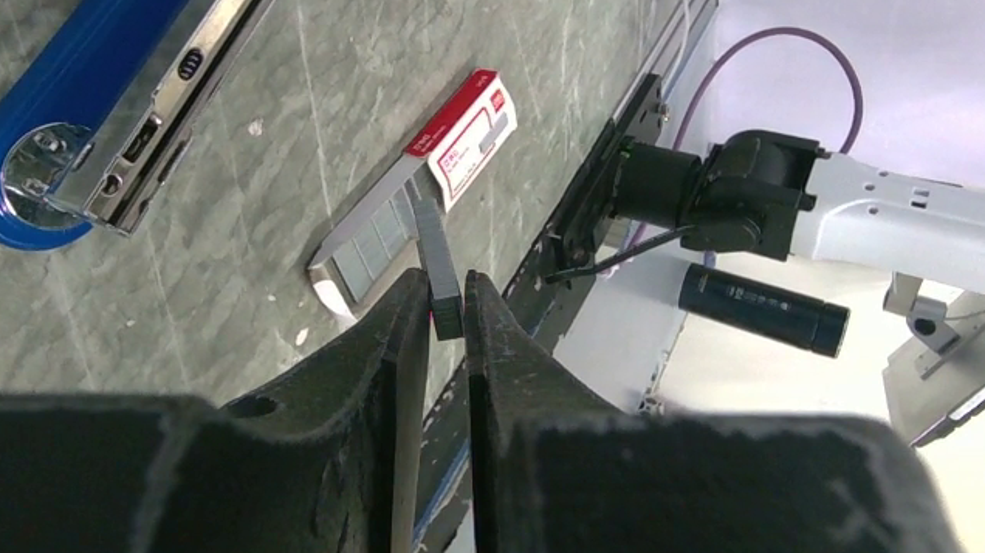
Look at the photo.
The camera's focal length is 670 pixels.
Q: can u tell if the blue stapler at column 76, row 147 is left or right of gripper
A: Left.
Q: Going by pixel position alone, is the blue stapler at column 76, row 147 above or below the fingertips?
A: Above.
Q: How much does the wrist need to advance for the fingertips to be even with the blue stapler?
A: 3.5 centimeters.
